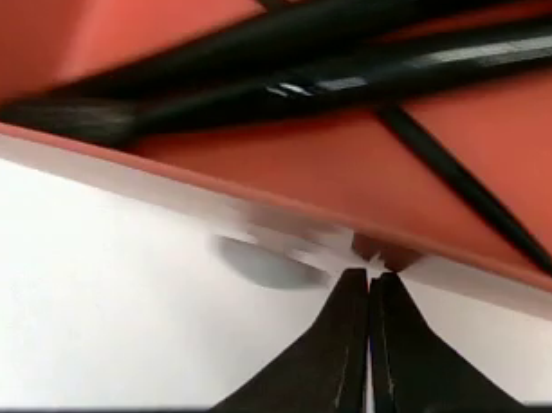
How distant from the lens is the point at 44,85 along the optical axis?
7.92 inches

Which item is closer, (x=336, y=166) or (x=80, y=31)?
(x=336, y=166)

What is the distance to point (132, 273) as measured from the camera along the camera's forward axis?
0.271m

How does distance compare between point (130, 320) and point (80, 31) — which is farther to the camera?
point (130, 320)

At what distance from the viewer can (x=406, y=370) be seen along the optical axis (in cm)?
9.1

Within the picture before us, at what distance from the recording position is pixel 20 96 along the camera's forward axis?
0.630 ft

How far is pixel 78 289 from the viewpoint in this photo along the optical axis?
0.910 feet

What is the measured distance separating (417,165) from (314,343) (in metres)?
0.075

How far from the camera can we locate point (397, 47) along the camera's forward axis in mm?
155

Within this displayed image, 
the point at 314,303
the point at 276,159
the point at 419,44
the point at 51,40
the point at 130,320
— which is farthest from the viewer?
the point at 130,320

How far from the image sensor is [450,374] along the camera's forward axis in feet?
0.292

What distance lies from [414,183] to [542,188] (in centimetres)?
3.0

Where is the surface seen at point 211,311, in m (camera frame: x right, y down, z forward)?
(-0.022, 0.037, 0.257)

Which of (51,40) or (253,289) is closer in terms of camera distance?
(51,40)

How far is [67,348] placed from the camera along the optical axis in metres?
0.273

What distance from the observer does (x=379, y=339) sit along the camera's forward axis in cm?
10.5

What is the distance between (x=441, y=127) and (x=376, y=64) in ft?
0.076

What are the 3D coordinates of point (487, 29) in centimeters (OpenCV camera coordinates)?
(4.6, -3.9, 15.0)

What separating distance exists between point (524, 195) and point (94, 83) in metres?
0.107

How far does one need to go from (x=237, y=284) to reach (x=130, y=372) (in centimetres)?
4.9

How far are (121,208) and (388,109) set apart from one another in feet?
0.469

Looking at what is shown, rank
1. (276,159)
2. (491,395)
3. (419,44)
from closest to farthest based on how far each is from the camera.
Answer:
1. (491,395)
2. (419,44)
3. (276,159)

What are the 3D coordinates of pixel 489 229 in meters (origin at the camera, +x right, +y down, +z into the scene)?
(0.049, 0.005, 0.157)
